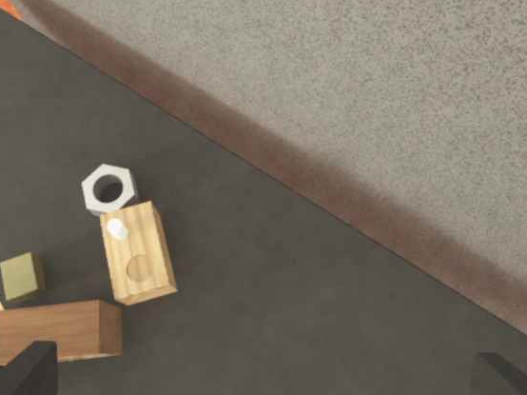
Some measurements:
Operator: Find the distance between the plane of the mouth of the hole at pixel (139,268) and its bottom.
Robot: 0.004 m
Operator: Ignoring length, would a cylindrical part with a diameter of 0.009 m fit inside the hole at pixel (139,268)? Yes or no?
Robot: Yes
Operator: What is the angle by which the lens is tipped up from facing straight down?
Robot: 18°
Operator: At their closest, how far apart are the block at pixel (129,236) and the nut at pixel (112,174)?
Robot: 0.005 m
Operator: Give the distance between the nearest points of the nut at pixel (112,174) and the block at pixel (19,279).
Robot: 0.053 m
